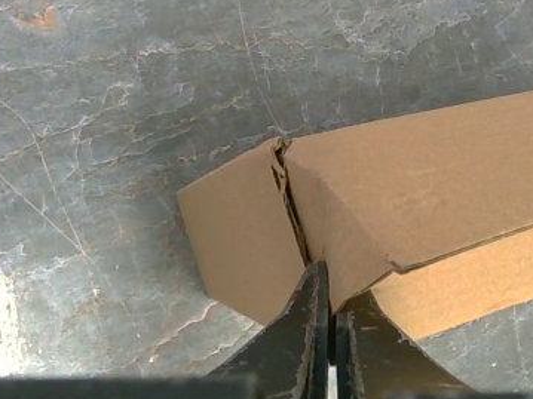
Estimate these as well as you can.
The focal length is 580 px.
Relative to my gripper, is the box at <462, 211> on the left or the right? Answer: Right.
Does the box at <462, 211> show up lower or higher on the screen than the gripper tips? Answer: Higher.
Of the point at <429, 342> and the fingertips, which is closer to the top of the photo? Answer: The fingertips.
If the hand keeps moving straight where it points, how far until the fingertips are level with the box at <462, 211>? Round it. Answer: 1 cm.
